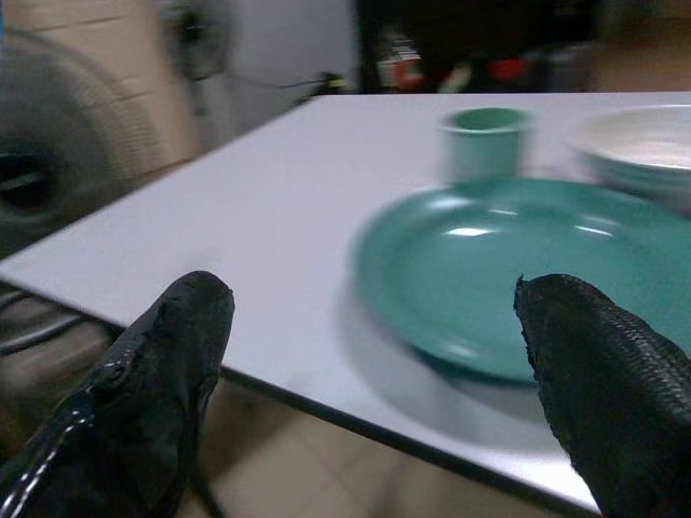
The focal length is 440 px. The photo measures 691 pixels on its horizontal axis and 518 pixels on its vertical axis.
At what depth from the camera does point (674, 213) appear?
1.007ft

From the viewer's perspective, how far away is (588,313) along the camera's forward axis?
7.6 centimetres

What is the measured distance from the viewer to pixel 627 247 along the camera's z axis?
0.975 feet

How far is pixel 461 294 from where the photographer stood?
29.3 cm

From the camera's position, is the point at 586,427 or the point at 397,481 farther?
the point at 397,481

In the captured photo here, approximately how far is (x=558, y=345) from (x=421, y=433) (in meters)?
0.152

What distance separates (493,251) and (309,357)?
160mm

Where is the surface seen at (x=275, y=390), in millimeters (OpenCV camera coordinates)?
(-40, 80, 256)

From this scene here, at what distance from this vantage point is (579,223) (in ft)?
1.075

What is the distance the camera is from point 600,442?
0.071 metres

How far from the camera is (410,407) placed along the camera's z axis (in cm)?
23.0

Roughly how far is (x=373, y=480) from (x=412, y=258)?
27.55 inches

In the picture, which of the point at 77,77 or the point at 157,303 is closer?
the point at 157,303

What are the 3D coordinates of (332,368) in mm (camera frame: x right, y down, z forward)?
(-8, 69, 263)

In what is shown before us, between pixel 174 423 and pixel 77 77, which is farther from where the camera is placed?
pixel 77 77

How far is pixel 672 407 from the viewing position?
5.8cm

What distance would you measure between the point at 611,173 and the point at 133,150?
795mm

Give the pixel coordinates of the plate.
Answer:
[517,264]
